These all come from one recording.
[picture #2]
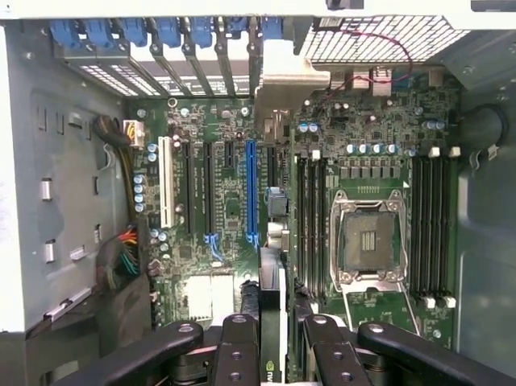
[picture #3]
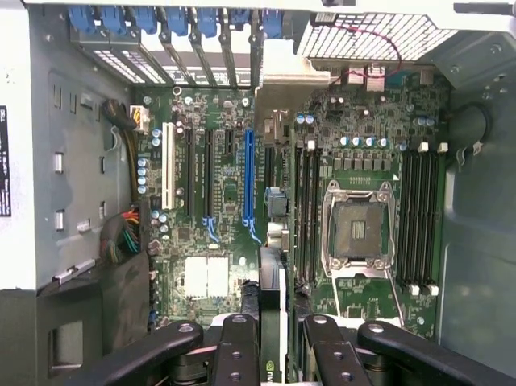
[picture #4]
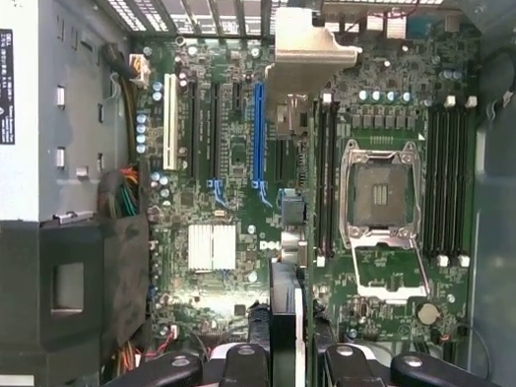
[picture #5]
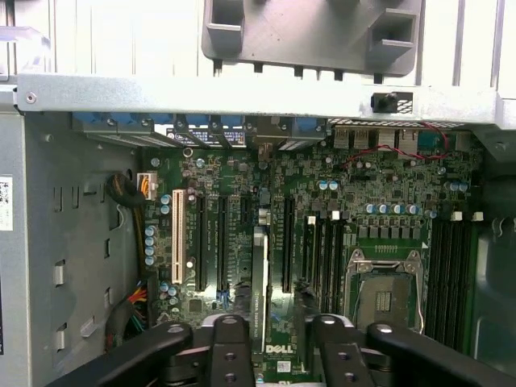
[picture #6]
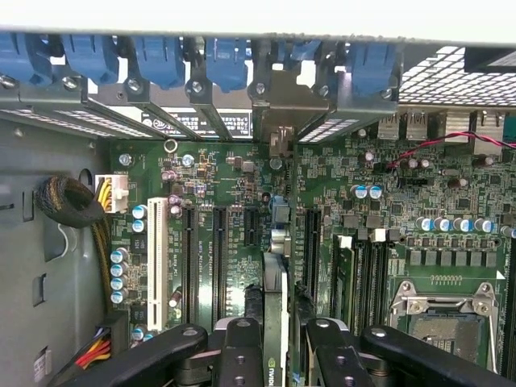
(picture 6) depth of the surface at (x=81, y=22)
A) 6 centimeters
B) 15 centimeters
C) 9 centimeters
A) 6 centimeters
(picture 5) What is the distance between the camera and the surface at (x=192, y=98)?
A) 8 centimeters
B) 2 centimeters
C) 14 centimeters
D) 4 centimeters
C) 14 centimeters
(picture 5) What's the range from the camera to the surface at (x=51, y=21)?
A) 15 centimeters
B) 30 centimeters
B) 30 centimeters
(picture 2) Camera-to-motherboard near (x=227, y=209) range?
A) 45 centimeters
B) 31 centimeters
B) 31 centimeters
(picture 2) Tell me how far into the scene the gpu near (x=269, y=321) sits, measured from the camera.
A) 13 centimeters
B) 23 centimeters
A) 13 centimeters
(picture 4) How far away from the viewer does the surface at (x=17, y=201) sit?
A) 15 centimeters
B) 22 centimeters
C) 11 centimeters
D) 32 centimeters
B) 22 centimeters
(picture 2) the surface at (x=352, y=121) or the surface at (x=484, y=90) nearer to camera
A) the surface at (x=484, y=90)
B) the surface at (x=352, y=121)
A) the surface at (x=484, y=90)
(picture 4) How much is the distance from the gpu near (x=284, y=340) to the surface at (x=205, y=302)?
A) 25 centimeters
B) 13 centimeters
A) 25 centimeters
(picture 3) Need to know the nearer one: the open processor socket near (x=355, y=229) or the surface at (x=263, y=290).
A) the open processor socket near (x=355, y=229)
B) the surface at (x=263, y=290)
B) the surface at (x=263, y=290)
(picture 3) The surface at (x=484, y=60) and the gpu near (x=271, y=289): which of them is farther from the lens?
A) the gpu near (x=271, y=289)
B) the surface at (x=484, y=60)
B) the surface at (x=484, y=60)
